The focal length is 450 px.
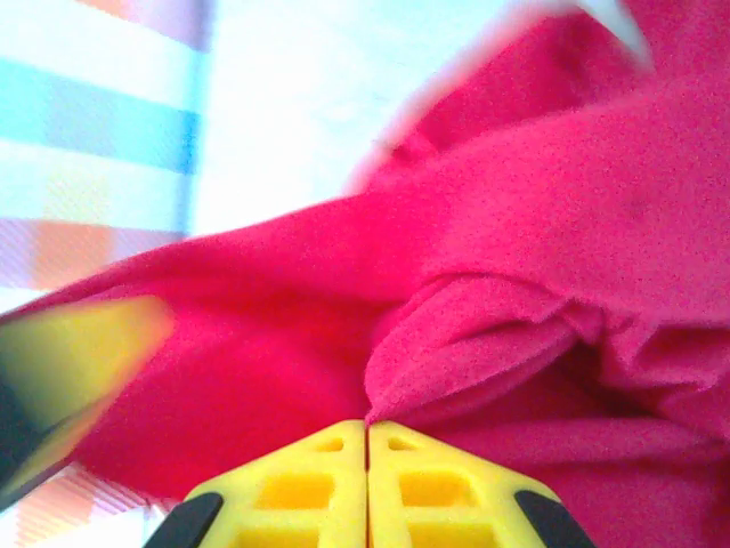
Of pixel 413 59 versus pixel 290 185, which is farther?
pixel 290 185

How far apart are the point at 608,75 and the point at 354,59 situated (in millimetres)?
217

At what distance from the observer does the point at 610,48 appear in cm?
23.5

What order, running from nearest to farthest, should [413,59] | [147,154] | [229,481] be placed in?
[229,481]
[413,59]
[147,154]

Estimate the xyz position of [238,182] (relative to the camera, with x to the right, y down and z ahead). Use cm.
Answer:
(-13.7, -10.6, 50.7)

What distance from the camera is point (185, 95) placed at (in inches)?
25.00

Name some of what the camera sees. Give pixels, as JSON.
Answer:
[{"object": "t-shirt", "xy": [479, 343]}]

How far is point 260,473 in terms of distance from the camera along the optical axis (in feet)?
0.23

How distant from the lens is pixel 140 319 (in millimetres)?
162

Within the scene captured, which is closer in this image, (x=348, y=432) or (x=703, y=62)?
(x=348, y=432)

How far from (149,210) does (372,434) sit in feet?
2.07

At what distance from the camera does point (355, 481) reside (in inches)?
2.60

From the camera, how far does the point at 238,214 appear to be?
0.51 metres

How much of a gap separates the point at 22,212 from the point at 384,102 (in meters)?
0.45

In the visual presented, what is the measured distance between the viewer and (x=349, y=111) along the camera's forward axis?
1.263 ft

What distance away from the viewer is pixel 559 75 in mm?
249

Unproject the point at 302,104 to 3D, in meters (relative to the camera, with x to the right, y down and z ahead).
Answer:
(-0.055, -0.164, 0.429)

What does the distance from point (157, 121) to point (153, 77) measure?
0.06 meters
